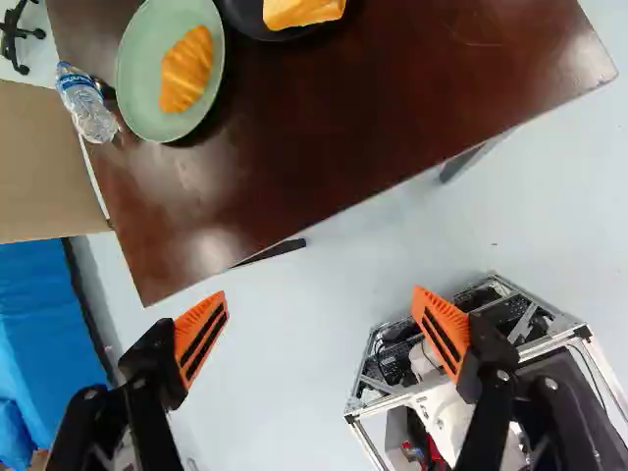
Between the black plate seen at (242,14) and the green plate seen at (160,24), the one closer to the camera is the black plate.
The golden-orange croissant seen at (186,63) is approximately 7.0 centimetres in width.
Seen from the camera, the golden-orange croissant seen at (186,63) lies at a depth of 34.5 centimetres.
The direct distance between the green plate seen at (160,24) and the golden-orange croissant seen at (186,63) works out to 14.7 centimetres.
